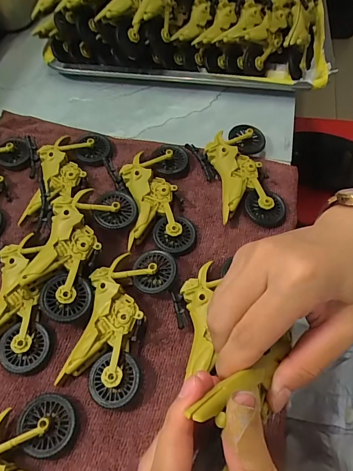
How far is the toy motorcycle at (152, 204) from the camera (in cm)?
32.4
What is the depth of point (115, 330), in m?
0.25
